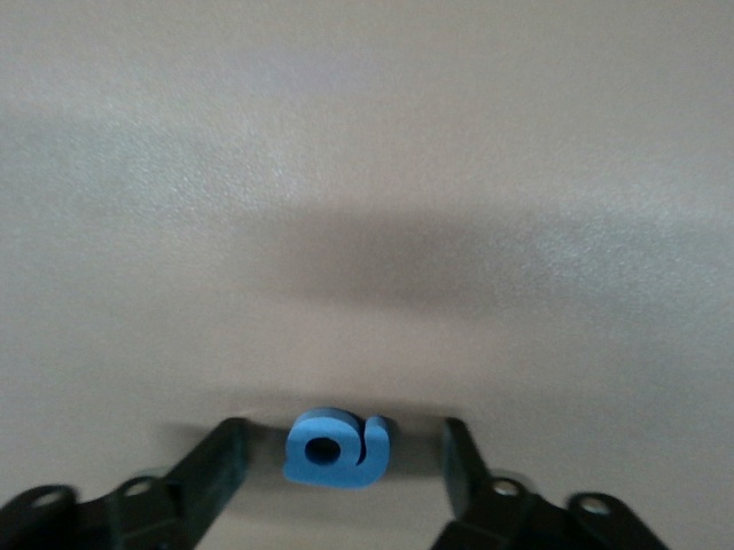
what is distance of the blue letter at (336,448) to the camera
Give it in cm. Answer in JSON.
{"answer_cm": 14.8}
What is the depth value of pixel (317,76), in cm? Answer in JSON.
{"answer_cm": 13.3}
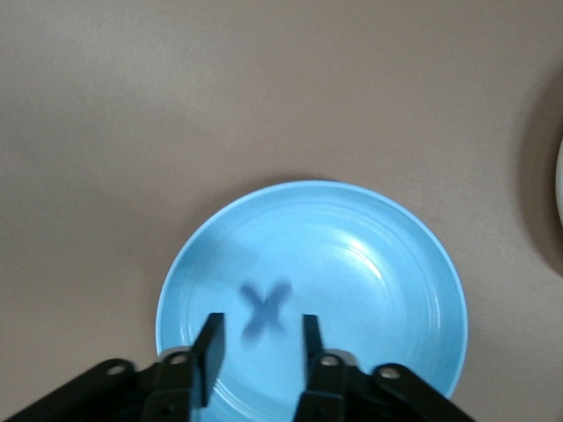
what is distance of the plate at (396,265) to the camera
Give it in cm. Answer in JSON.
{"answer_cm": 23.0}
What is the depth value of pixel (331,265), in cm? Answer in JSON.
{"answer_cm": 23.3}
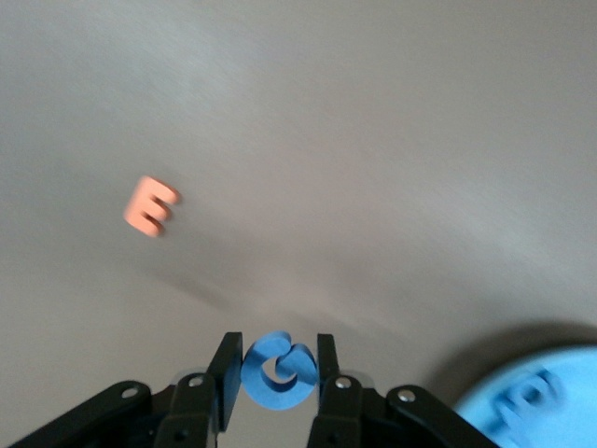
what is distance of the chunky blue curled letter at (279,375) to the camera
Give it in cm. Answer in JSON.
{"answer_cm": 15.6}
What is the depth value of pixel (46,87), in cm? Answer in JSON.
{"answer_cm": 21.2}
